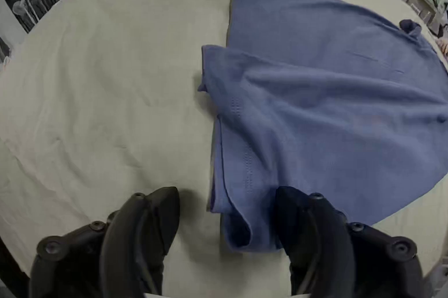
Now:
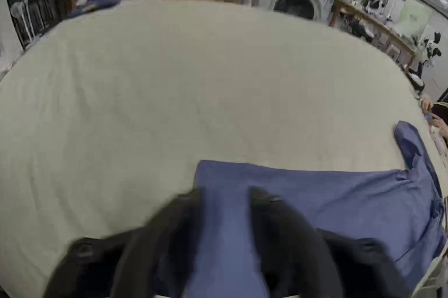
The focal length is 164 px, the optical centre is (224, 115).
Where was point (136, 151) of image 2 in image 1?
[169, 18]
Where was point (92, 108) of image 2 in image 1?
[123, 8]
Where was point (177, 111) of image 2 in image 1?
out of view
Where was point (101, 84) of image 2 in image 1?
out of view
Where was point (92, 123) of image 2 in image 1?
[123, 15]
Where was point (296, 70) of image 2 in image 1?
out of view
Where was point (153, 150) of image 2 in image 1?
[186, 15]
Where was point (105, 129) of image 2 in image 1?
[137, 14]
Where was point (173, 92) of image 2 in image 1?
out of view
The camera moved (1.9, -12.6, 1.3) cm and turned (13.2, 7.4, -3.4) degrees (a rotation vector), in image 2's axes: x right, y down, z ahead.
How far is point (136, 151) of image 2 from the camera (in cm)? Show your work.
In image 1: (169, 18)
Lens distortion: too large to triangulate
Estimated depth ≈ 17.4 cm
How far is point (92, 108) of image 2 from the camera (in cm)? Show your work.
In image 1: (123, 8)
Lens distortion: too large to triangulate
Estimated depth ≈ 19.7 cm
